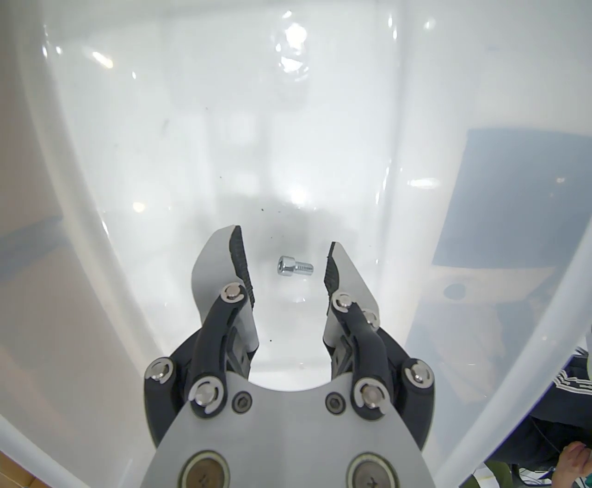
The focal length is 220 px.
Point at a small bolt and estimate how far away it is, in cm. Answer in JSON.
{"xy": [296, 267], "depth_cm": 14.6}
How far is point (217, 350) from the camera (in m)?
0.07
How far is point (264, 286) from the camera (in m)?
0.16
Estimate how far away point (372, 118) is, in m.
0.11
